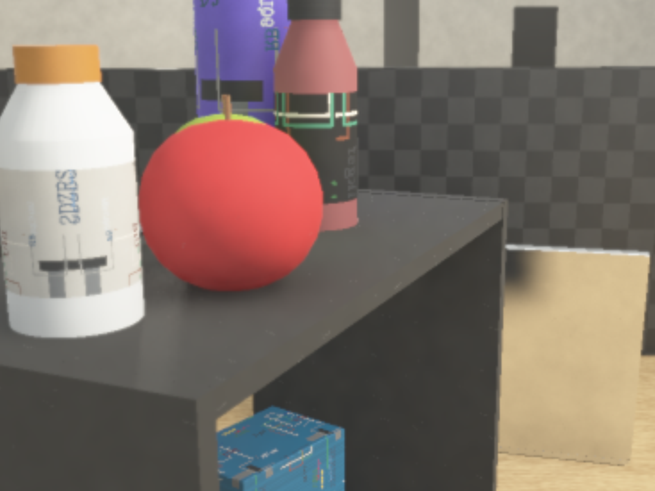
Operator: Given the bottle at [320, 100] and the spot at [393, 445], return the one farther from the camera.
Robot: The spot at [393, 445].
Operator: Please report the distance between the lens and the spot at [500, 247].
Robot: ~605 mm.
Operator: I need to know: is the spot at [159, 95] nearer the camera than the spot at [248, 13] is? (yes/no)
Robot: No.
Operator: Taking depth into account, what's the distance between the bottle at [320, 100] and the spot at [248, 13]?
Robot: ~76 mm.
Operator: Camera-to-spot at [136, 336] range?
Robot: ~340 mm.
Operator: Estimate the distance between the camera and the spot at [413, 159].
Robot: ~1200 mm.
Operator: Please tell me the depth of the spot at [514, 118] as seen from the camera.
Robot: ~1177 mm.
